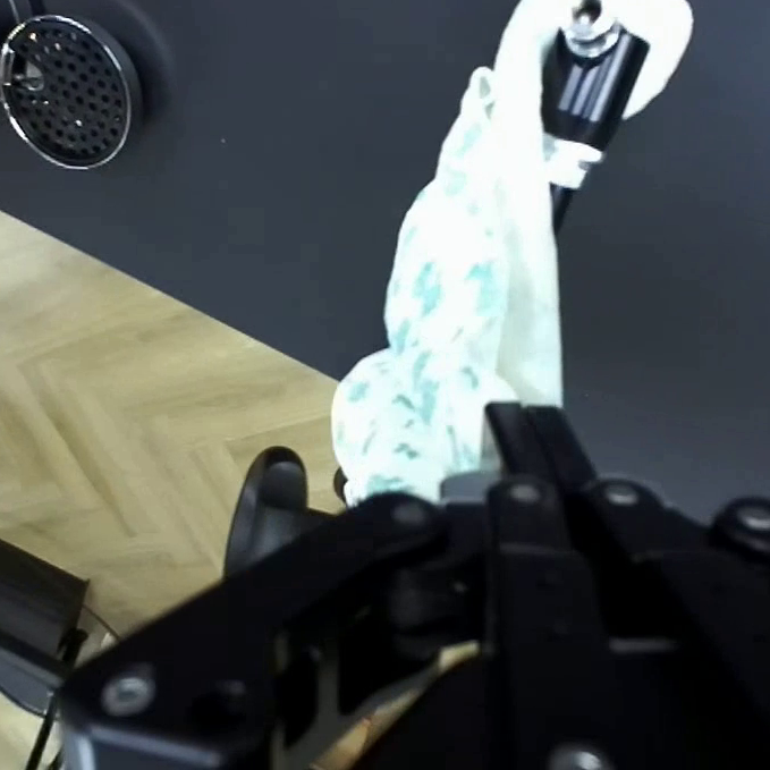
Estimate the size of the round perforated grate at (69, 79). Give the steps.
Physical span ≈ 9.1 cm
Endpoints: (69, 18), (69, 167)
Span in the image = 167 - 18 = 149 px
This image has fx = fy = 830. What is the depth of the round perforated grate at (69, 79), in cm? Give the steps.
Distance from the camera = focal length * physical span / span in the image = 830 * 9.1 / 149 = 50.7 cm
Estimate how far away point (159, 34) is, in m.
0.51
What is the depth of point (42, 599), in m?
1.94
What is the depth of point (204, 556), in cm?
190.8
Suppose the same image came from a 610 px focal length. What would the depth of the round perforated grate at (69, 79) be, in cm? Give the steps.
Distance from the camera = focal length * physical span / span in the image = 610 * 9.1 / 149 = 37.3 cm
